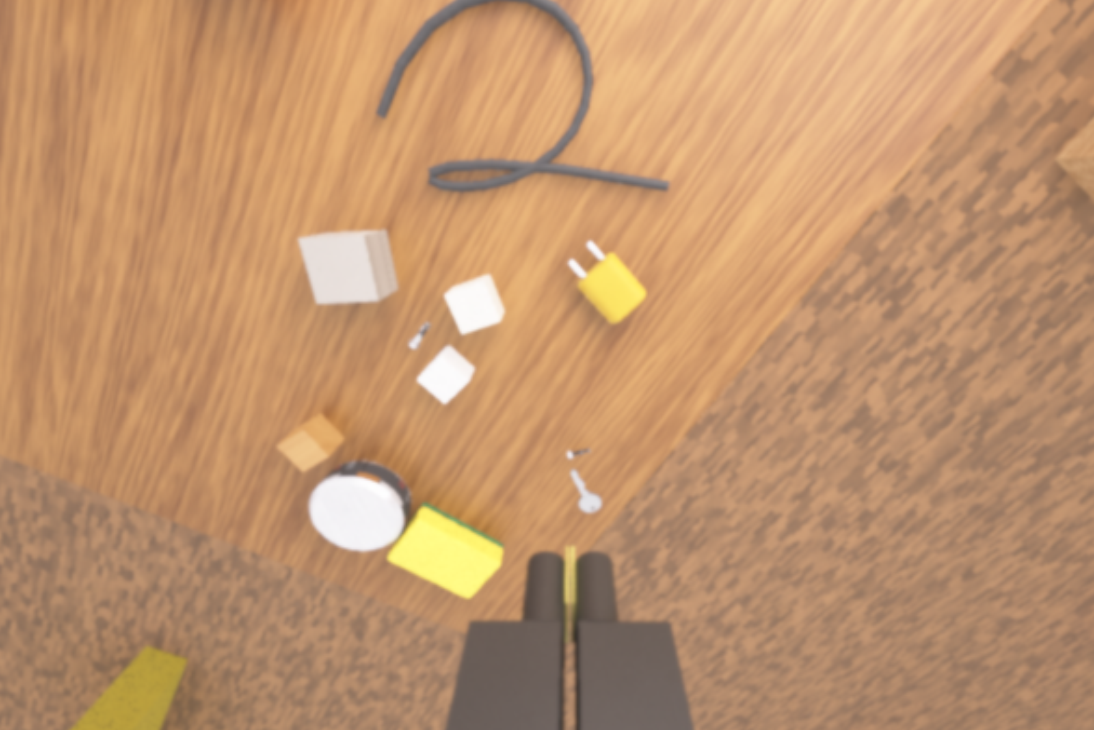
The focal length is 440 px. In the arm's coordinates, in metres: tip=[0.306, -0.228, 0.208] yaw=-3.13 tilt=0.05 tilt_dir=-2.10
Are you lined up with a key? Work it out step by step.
Key: pixel (587, 498)
Spot straight below the gripper: (563, 325)
Gap right in the image ≈ 0.023 m
Gap up in the image ≈ -0.175 m
Image right, in the arm's axes = (cos(yaw), sin(yaw)) = (cos(-3.13), sin(-3.13)) = (-1.000, -0.012)
Image up, in the arm's axes = (-sin(yaw), cos(yaw)) = (0.012, -1.000)
Move = gap right × image right + gap up × image up = 0.023 × (-1.000, -0.012) + (-0.175) × (0.012, -1.000) = (-0.025, 0.175) m
Target = tip + move = (0.306, -0.228) + (-0.025, 0.175) = (0.281, -0.053) m
Distance to move = √((-0.025)² + 0.175²) = 0.177 m
Lined up (within 0.02 m)? 0.177 ≥ 0.02, so no
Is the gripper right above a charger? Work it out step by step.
Charger: pixel (609, 285)
Spot straight below the gripper: (563, 325)
Gap right in the image ≈ 0.034 m
Gap up in the image ≈ 0.037 m
Image right, in the arm's axes = (cos(yaw), sin(yaw)) = (cos(-3.13), sin(-3.13)) = (-1.000, -0.012)
Image up, in the arm's axes = (-sin(yaw), cos(yaw)) = (0.012, -1.000)
Move = gap right × image right + gap up × image up = 0.034 × (-1.000, -0.012) + 0.037 × (0.012, -1.000) = (-0.034, -0.037) m
Target = tip + move = (0.306, -0.228) + (-0.034, -0.037) = (0.272, -0.265) m
Distance to move = √((-0.034)² + (-0.037)²) = 0.050 m
Lined up (within 0.02 m)? 0.050 ≥ 0.02, so no
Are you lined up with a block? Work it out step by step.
Block: pixel (475, 304)
Spot straight below the gripper: (563, 325)
Gap right in the image ≈ -0.066 m
Gap up in the image ≈ 0.026 m
Image right, in the arm's axes = (cos(yaw), sin(yaw)) = (cos(-3.13), sin(-3.13)) = (-1.000, -0.012)
Image up, in the arm's axes = (-sin(yaw), cos(yaw)) = (0.012, -1.000)
Move = gap right × image right + gap up × image up = -0.066 × (-1.000, -0.012) + 0.026 × (0.012, -1.000) = (0.066, -0.025) m
Target = tip + move = (0.306, -0.228) + (0.066, -0.025) = (0.372, -0.253) m
Distance to move = √(0.066² + (-0.025)²) = 0.071 m
Lined up (within 0.02 m)? 0.071 ≥ 0.02, so no
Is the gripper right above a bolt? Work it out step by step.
Bolt: pixel (419, 336)
Spot straight below the gripper: (563, 325)
Gap right in the image ≈ -0.119 m
Gap up in the image ≈ -0.007 m
Image right, in the arm's axes = (cos(yaw), sin(yaw)) = (cos(-3.13), sin(-3.13)) = (-1.000, -0.012)
Image up, in the arm's axes = (-sin(yaw), cos(yaw)) = (0.012, -1.000)
Move = gap right × image right + gap up × image up = -0.119 × (-1.000, -0.012) + (-0.007) × (0.012, -1.000) = (0.119, 0.008) m
Target = tip + move = (0.306, -0.228) + (0.119, 0.008) = (0.425, -0.220) m
Distance to move = √(0.119² + 0.008²) = 0.119 m
Lined up (within 0.02 m)? 0.119 ≥ 0.02, so no
